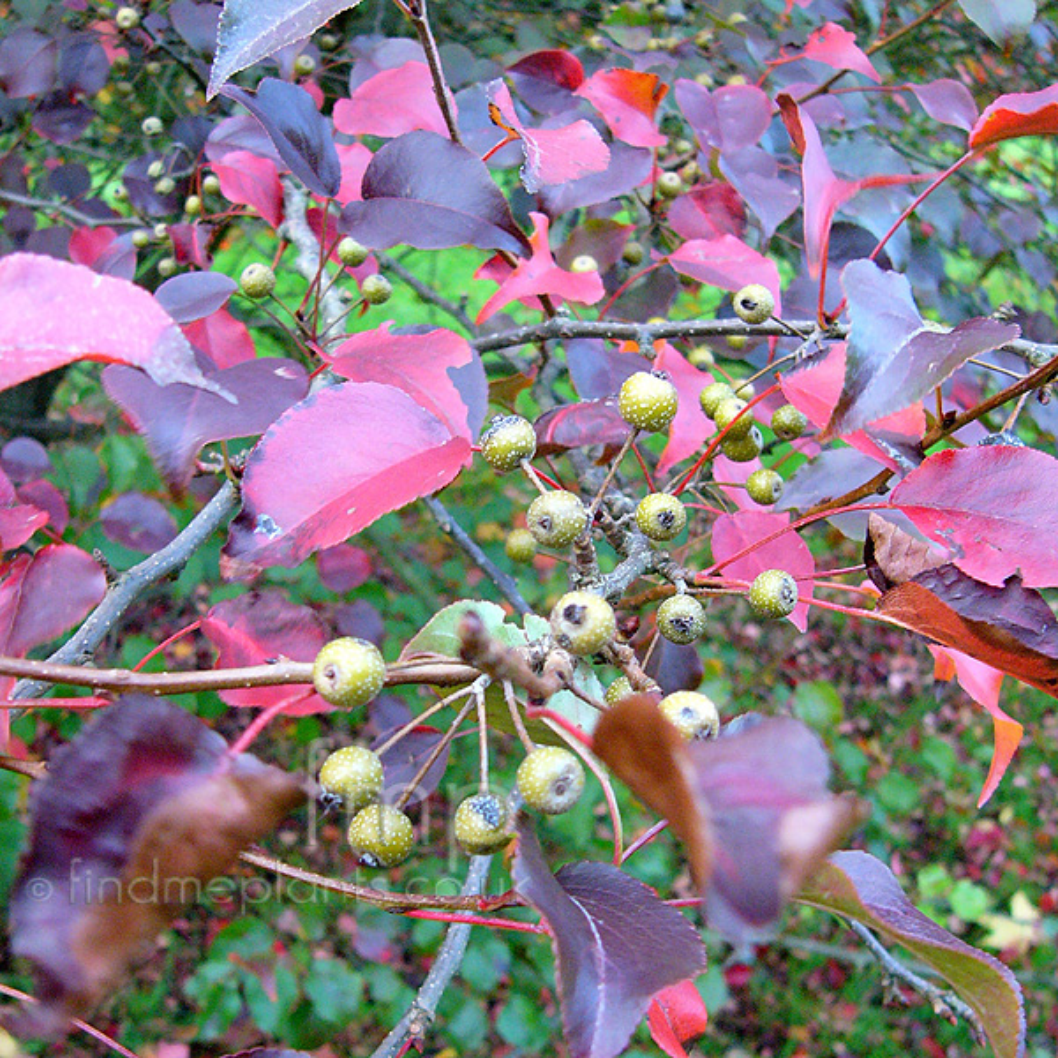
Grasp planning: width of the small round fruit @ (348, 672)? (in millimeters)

Around 11 millimeters across.

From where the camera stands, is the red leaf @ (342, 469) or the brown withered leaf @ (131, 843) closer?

That would be the brown withered leaf.

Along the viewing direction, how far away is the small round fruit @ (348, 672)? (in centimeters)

I'd say 18.8 centimeters.

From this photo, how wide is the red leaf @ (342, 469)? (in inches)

Roughly 1.0 inches.

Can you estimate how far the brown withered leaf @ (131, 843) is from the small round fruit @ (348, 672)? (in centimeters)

Close to 4.2 centimeters.

